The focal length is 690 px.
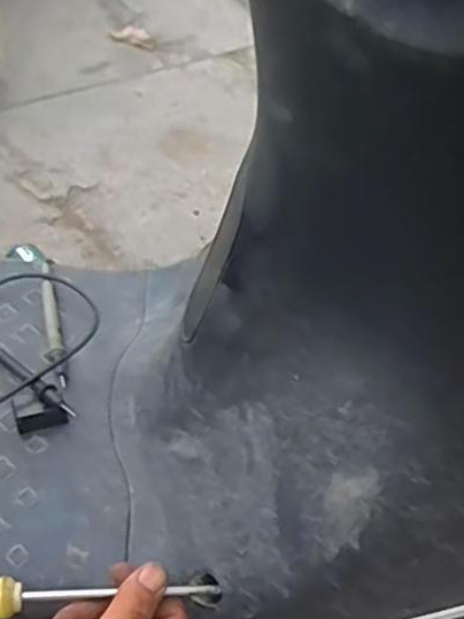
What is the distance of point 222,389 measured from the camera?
0.407 meters

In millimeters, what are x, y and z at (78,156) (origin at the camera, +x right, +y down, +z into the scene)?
(-260, -248, 1231)

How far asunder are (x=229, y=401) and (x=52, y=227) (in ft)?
2.488

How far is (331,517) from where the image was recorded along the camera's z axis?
32.3 centimetres

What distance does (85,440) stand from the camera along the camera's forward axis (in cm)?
46.9

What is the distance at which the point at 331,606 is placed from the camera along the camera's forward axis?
0.346 metres

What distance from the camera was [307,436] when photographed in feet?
1.141

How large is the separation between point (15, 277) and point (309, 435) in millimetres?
317

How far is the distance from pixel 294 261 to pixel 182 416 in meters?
0.156

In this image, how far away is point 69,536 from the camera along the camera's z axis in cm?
42.3

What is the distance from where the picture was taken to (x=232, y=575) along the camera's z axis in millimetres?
375

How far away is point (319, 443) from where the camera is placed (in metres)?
0.339

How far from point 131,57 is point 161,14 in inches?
7.45

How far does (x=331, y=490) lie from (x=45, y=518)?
205mm

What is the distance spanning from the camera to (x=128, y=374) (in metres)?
0.502

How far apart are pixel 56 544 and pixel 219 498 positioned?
11.2 centimetres

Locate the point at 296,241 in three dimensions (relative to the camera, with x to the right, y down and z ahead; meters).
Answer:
(0.029, -0.028, 0.320)

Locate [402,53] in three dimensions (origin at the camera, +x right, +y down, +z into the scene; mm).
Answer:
(44, -64, 195)
